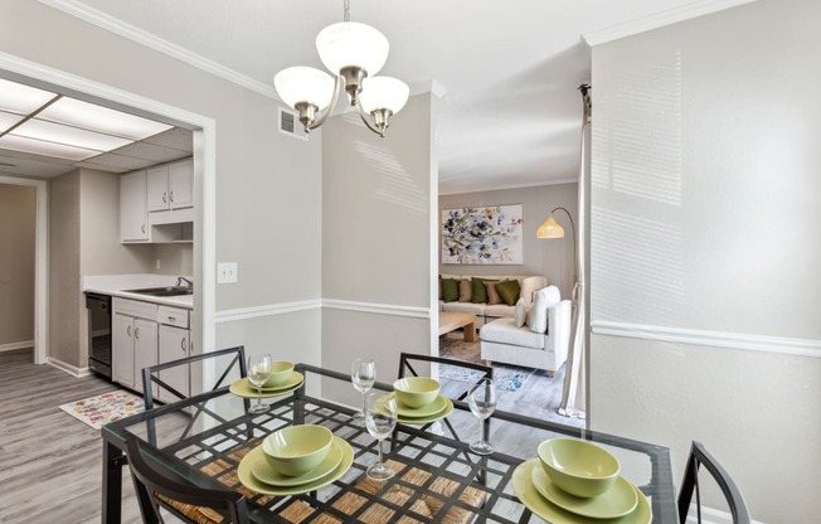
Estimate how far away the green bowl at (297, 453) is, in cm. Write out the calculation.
Edges: (260, 445), (331, 444)
Real size ~ 20.5 cm
Size in the image = sqrt((331 - 260)**2 + (445 - 444)**2) = 71 px
Focal length ~ 380 px
Depth = focal length * real size / size in the image = 380 * 20.5 / 71 = 109.7 cm
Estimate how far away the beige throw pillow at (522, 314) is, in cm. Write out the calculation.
Edges: (523, 298), (517, 327)
Real size ~ 32.7 cm
Size in the image = sqrt((523 - 517)**2 + (327 - 298)**2) = 30 px
Depth = focal length * real size / size in the image = 380 * 32.7 / 30 = 414.2 cm
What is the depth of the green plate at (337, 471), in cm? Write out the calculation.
Edges: (237, 475), (353, 461)
Real size ~ 30.5 cm
Size in the image = sqrt((353 - 237)**2 + (475 - 461)**2) = 117 px
Depth = focal length * real size / size in the image = 380 * 30.5 / 117 = 99.1 cm
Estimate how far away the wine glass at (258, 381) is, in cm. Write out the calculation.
Edges: (259, 355), (259, 413)
Real size ~ 23.9 cm
Size in the image = 413 - 355 = 58 px
Depth = focal length * real size / size in the image = 380 * 23.9 / 58 = 156.6 cm
